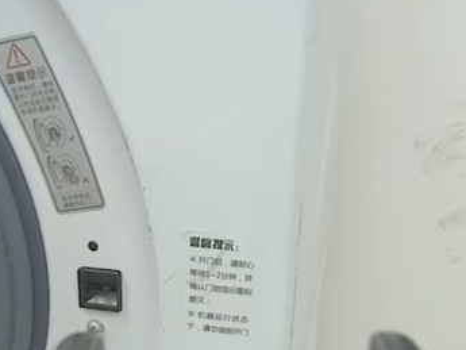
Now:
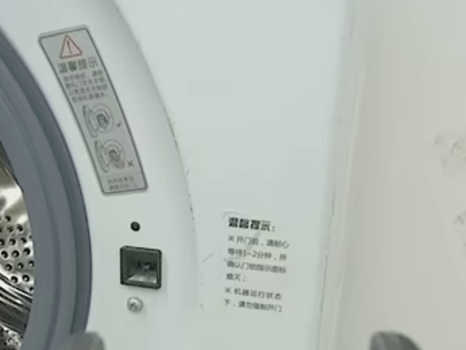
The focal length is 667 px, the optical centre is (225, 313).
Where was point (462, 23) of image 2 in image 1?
[439, 25]
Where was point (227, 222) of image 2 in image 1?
[188, 241]
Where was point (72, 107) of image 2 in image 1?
[21, 121]
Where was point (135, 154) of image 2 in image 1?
[90, 170]
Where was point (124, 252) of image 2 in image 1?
[82, 272]
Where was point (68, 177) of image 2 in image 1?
[20, 195]
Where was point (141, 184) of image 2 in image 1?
[97, 201]
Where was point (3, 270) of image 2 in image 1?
out of view
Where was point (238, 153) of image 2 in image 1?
[198, 168]
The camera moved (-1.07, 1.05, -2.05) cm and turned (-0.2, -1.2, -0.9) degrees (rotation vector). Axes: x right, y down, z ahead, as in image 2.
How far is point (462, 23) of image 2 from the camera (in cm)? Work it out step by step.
Match in image 1: (439, 25)
Lens distortion: small
With the camera's turn undone = (439, 25) rotated by (0.2, 1.2, 0.9) degrees = (459, 24)
Shift in x = 459 - 462 = -3 px, too small to triangulate
Depth: about 79.1 cm
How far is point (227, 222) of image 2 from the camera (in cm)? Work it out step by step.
Match in image 1: (188, 241)
Lens distortion: small
With the camera's turn undone = (188, 241) rotated by (0.2, 1.2, 0.9) degrees = (203, 238)
Shift in x = 203 - 227 = -24 px
Pixels from centre = 203 - 225 = -22 px
Depth = (focal length * move right - pixels from centre * move ahead) / shift = (667 * (-1.07) - (-22) * (-2.05)) / (-24) = (-713.69 - 45.1) / (-24) = -758.79 / (-24) = 31.6 cm
